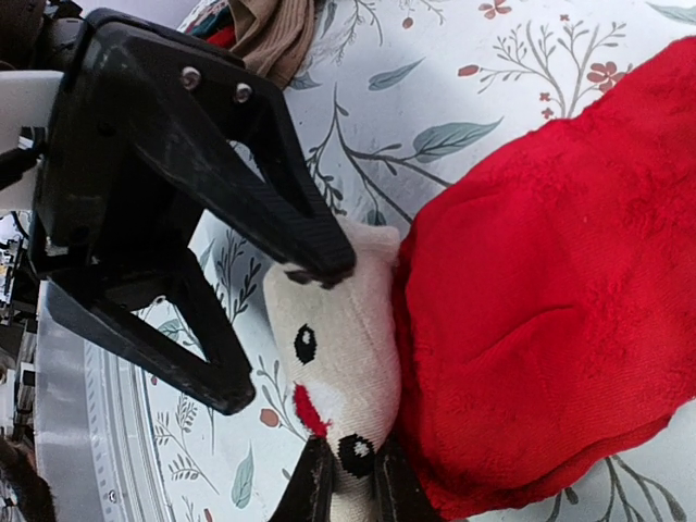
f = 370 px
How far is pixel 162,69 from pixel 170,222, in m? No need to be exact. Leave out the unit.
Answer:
0.07
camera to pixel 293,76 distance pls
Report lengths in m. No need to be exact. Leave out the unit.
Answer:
0.18
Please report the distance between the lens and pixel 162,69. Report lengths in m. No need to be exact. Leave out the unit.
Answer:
0.07
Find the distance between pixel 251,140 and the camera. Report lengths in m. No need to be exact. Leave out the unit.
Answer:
0.11
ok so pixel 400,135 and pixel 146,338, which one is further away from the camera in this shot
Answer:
pixel 400,135
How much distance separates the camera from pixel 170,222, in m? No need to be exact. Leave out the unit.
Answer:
0.13
